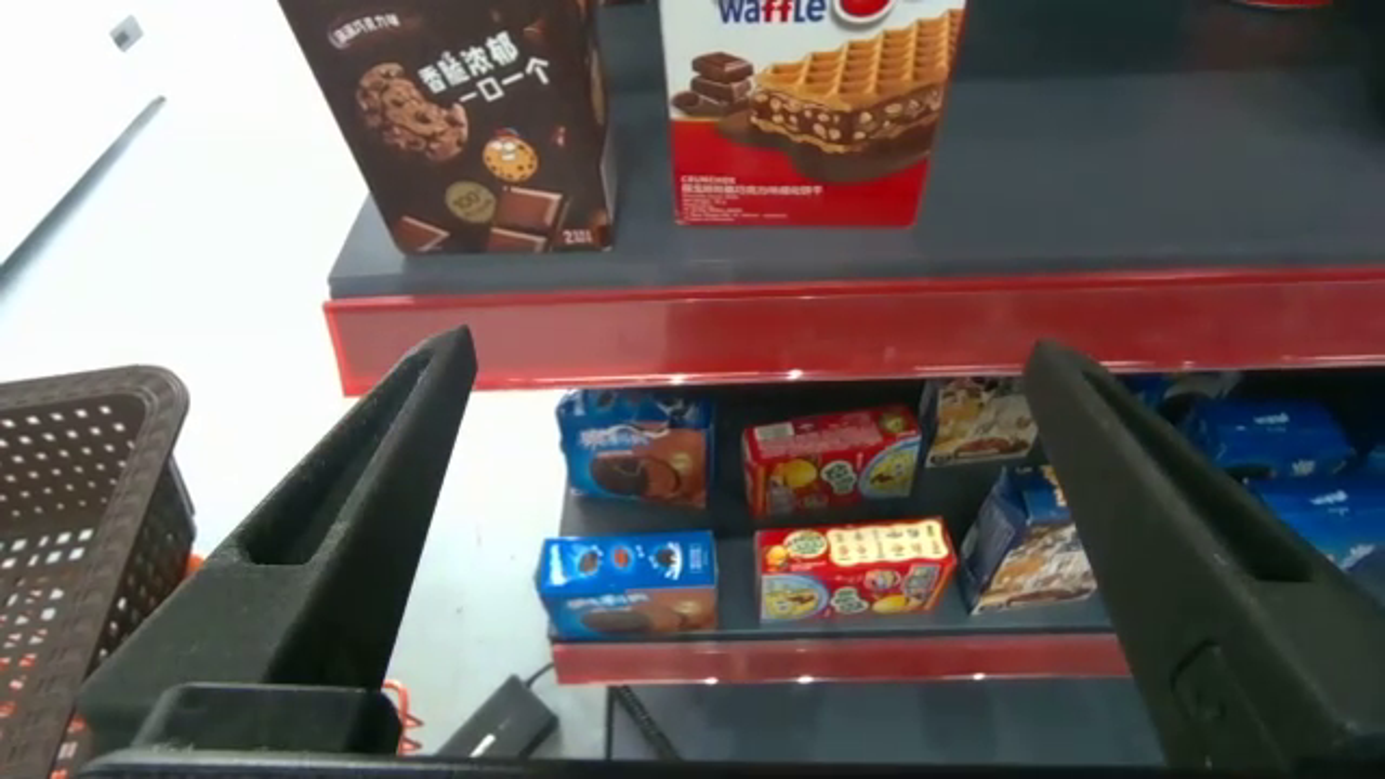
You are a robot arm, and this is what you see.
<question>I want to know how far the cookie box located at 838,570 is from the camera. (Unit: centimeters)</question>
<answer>52.4 cm from the camera.</answer>
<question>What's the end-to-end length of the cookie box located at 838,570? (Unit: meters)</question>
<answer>around 0.143 m</answer>
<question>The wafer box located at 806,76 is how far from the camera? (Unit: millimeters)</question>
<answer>About 222 mm.</answer>
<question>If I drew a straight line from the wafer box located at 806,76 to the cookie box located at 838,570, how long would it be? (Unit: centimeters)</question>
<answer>About 38.4 cm.</answer>
